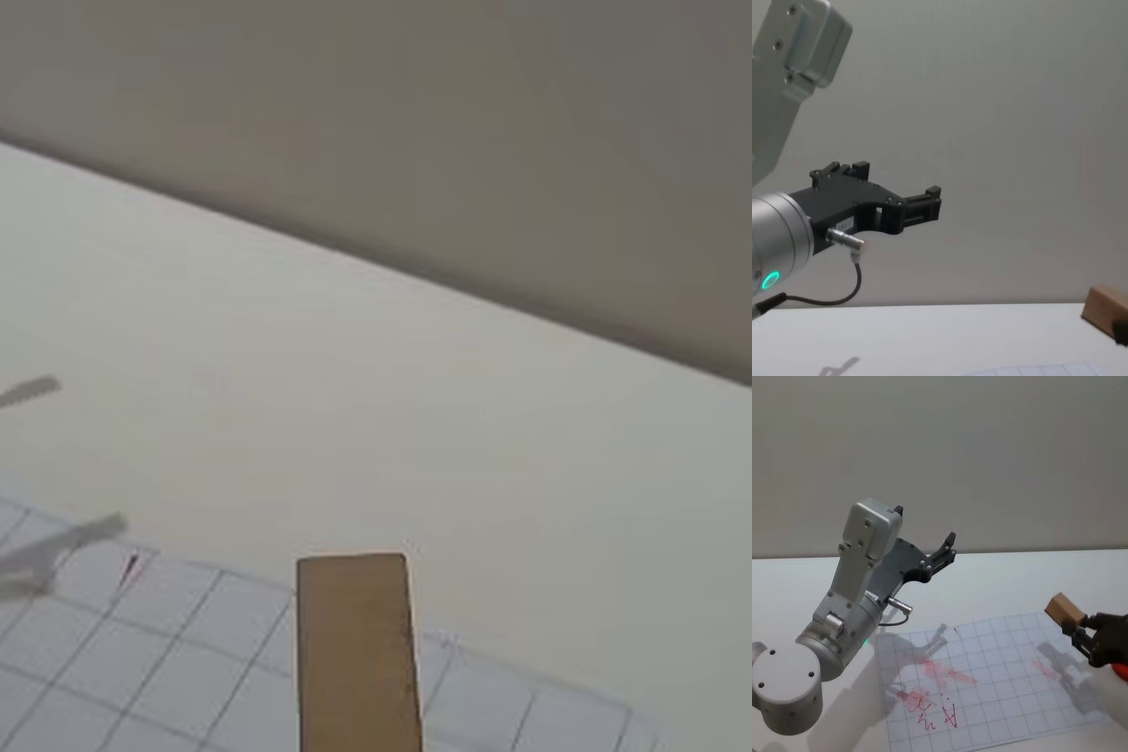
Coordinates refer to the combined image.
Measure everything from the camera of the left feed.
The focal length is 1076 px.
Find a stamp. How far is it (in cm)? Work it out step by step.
Pixel: (360, 696)
Edge pixels: (300, 724), (419, 717)
Apparent size = sqrt((419 - 300)^2 + (724 - 717)^2) = 119 px
True size ≈ 1.8 cm
Distance = focal length * true size / apparent size = 1076 * 1.8 / 119 = 16.3 cm
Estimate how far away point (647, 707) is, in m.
0.276
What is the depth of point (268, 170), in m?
0.420
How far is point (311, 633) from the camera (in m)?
0.167
